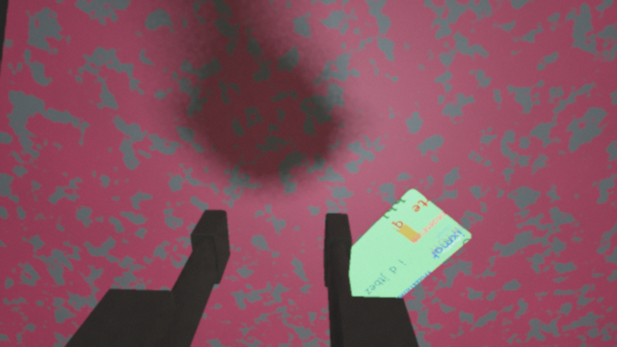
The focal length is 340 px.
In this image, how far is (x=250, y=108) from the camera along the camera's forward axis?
0.616ft

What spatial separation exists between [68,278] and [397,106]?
0.25m

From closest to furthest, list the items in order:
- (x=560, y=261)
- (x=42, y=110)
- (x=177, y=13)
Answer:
1. (x=177, y=13)
2. (x=42, y=110)
3. (x=560, y=261)

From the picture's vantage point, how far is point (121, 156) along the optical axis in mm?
201

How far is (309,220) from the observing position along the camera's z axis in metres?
0.21

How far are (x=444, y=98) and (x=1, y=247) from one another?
300mm

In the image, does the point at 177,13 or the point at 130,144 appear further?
the point at 130,144

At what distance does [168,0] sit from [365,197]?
0.494 ft

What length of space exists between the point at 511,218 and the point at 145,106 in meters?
0.23

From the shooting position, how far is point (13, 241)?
227 millimetres

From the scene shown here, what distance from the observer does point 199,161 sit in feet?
0.66

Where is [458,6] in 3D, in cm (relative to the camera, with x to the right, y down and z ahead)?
(7.4, -8.2, 16.6)

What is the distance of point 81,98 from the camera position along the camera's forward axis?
18.8 cm

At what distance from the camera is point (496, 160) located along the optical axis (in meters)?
0.20

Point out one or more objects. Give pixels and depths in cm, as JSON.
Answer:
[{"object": "card", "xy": [403, 247], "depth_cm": 21.9}]

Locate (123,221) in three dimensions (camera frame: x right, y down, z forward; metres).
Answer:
(-0.119, 0.031, 0.218)

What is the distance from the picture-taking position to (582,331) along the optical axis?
243mm

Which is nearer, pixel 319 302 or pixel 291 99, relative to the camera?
pixel 291 99
